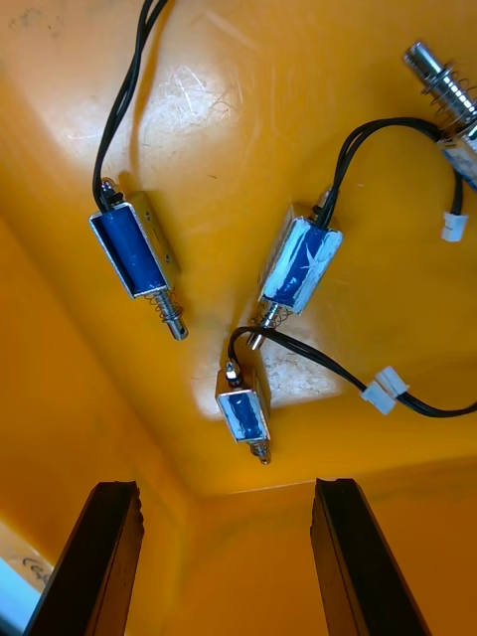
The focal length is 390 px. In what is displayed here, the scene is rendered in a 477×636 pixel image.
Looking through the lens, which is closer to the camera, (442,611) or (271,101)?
(271,101)

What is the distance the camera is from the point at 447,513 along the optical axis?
6.16 inches

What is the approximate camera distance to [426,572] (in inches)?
5.64

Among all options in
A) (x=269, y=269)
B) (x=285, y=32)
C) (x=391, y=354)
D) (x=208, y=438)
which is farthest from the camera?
(x=208, y=438)

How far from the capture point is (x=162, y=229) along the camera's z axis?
13.1cm

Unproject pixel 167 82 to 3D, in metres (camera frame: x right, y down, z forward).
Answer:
(-0.017, -0.064, 0.109)

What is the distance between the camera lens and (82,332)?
0.513 ft

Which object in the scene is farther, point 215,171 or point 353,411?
point 353,411

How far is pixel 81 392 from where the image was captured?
15.2 cm

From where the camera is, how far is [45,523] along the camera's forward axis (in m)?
0.12

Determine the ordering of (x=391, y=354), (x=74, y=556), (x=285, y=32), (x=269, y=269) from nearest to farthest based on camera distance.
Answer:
(x=74, y=556) < (x=285, y=32) < (x=269, y=269) < (x=391, y=354)

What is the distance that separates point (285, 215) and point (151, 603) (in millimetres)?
163

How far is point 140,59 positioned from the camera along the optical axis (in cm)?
10.2

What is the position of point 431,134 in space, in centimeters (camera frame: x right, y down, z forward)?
(5.6, -4.8, 10.6)

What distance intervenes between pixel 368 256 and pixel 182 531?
15.5 centimetres

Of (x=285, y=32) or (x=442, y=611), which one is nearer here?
(x=285, y=32)

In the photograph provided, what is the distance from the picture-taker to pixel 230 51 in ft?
0.34

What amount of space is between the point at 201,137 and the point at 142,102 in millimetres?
19

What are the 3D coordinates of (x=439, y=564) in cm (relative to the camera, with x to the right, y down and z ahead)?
(7.8, 9.6, 14.4)

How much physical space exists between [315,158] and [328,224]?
0.02 meters

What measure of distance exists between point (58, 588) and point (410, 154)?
13.5 cm

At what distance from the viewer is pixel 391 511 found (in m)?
0.17
